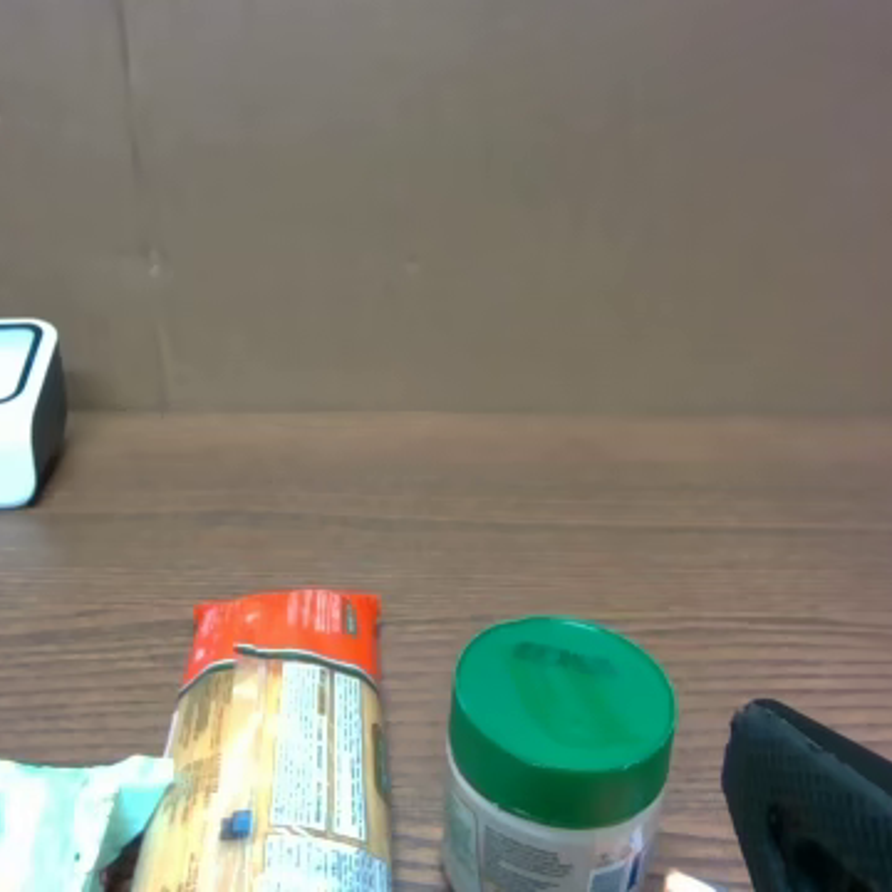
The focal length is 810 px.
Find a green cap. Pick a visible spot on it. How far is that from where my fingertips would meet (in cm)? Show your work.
Where the fingertips would meet: at (343, 737), depth ≈ 9.5 cm
Green cap: at (563, 702), depth ≈ 23.5 cm
Ahead = object depth - fingertip depth = 23.5 - 9.5 = 14.0 cm
Right of the fingertips ≈ 6.4 cm
Down from the fingertips ≈ 4.1 cm
Total distance = √(ahead² + right² + down²) = √(14.0² + 6.4² + 4.1²) = 15.9 cm
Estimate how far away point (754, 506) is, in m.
0.491
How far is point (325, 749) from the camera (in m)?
0.285
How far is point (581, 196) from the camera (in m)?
0.558
